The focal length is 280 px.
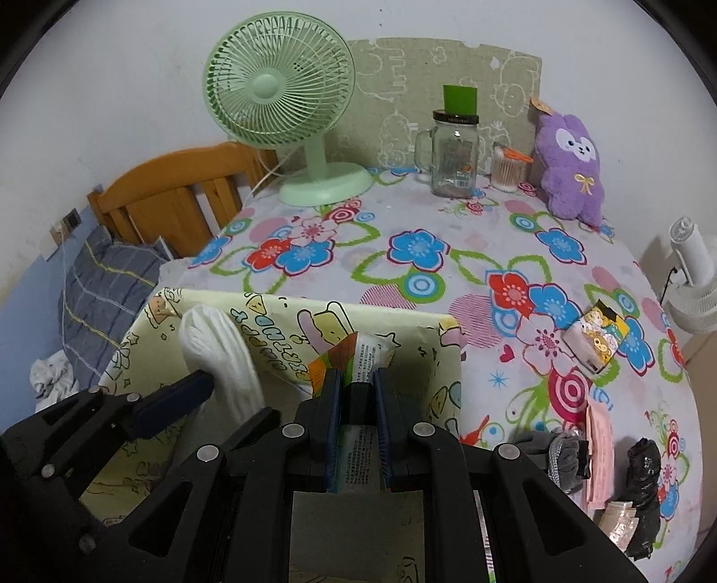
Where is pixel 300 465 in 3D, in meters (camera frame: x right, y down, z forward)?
(-0.016, 0.045, 0.068)

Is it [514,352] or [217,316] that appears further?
[514,352]

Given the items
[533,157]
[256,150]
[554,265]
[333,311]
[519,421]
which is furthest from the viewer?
[256,150]

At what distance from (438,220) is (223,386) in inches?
13.34

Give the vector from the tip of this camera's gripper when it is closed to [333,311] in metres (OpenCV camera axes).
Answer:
(-0.012, -0.035, 0.008)

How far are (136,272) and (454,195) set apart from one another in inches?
34.74

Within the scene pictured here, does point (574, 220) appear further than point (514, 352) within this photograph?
Yes

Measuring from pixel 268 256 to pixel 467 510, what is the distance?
0.347 m

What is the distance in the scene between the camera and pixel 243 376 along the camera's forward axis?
13.5 centimetres

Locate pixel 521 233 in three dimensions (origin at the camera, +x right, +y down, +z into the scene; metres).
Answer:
(0.233, -0.104, 0.329)

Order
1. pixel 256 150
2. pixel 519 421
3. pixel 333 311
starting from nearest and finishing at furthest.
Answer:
1. pixel 333 311
2. pixel 519 421
3. pixel 256 150

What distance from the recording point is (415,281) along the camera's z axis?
0.282 m

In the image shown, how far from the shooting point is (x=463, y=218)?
14.20 inches

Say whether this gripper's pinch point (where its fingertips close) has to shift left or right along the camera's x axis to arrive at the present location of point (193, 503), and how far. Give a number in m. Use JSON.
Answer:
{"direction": "left", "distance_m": 0.040}

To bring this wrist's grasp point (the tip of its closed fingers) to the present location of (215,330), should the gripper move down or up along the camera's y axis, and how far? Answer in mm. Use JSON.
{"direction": "up", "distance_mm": 24}

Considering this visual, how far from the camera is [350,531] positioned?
13.1 centimetres

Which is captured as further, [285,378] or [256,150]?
[256,150]

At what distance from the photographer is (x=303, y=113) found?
0.291 metres

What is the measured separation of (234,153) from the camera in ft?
1.704

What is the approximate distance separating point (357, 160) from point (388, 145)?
0.077 metres

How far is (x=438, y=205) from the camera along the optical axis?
1.285 feet

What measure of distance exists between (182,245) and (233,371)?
876 millimetres

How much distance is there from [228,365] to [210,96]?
385 mm

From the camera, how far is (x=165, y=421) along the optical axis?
0.098 m

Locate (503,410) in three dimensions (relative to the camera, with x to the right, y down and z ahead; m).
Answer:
(0.113, 0.078, 0.179)

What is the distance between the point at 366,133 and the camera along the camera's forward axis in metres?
0.482

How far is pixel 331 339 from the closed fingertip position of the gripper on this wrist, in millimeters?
32
